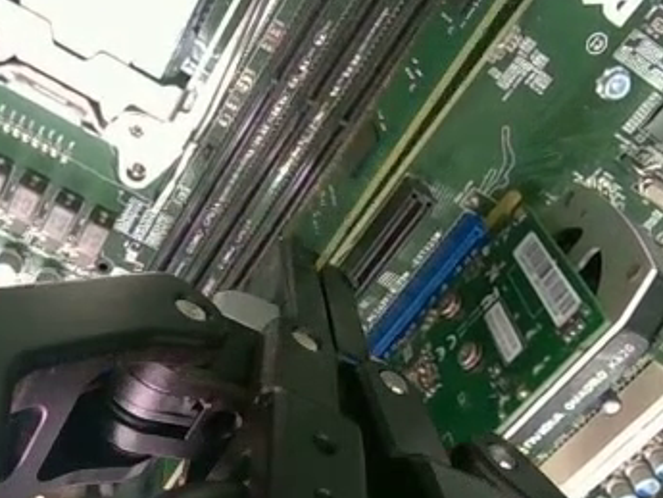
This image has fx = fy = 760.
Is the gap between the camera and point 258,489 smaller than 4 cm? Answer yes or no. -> no
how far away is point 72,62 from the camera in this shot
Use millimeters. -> The camera is 185 mm from point 72,62.
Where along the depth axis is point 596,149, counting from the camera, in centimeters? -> Somewhere near 21.1 cm.
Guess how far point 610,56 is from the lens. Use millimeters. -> About 201 mm from the camera.
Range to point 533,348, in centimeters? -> 16.6 cm from the camera.
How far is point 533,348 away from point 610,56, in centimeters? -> approx 8.1 cm
